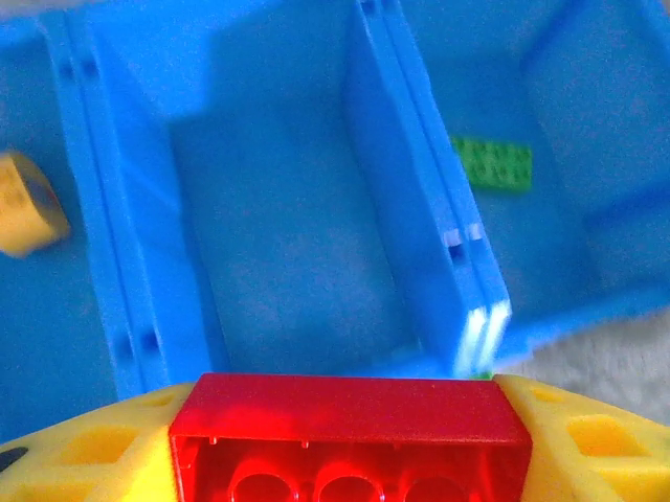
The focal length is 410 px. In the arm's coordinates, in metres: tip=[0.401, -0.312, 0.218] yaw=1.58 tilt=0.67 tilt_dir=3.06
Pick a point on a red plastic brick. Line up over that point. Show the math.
Red plastic brick: pixel (351, 418)
Going straight down, the gripper lands at: (345, 406)
Gap right in the image ~ -0.001 m
Gap up in the image ~ 0.001 m
Image right, in the arm's axes = (cos(yaw), sin(yaw)) = (cos(1.58), sin(1.58)) = (-0.009, 1.000)
Image up, in the arm's axes = (-sin(yaw), cos(yaw)) = (-1.000, -0.009)
Move = gap right * image right + gap up * image up = -0.001 * (-0.009, 1.000) + 0.001 * (-1.000, -0.009) = (-0.001, -0.001) m
Goal = tip + move = (0.401, -0.312) + (-0.001, -0.001) = (0.400, -0.313) m
Length of the move = sqrt((-0.001)**2 + (-0.001)**2) = 0.001 m
Lined up to begin with (within 0.02 m)? 0.001 < 0.02, so yes
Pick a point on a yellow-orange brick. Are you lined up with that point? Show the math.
Yellow-orange brick: pixel (26, 204)
Going straight down, the gripper lands at: (345, 406)
Gap right in the image ~ -0.188 m
Gap up in the image ~ 0.098 m
Image right, in the arm's axes = (cos(yaw), sin(yaw)) = (cos(1.58), sin(1.58)) = (-0.009, 1.000)
Image up, in the arm's axes = (-sin(yaw), cos(yaw)) = (-1.000, -0.009)
Move = gap right * image right + gap up * image up = -0.188 * (-0.009, 1.000) + 0.098 * (-1.000, -0.009) = (-0.096, -0.189) m
Goal = tip + move = (0.401, -0.312) + (-0.096, -0.189) = (0.305, -0.501) m
Length of the move = sqrt((-0.096)**2 + (-0.189)**2) = 0.212 m
Lined up (within 0.02 m)? 0.212 >= 0.02, so no
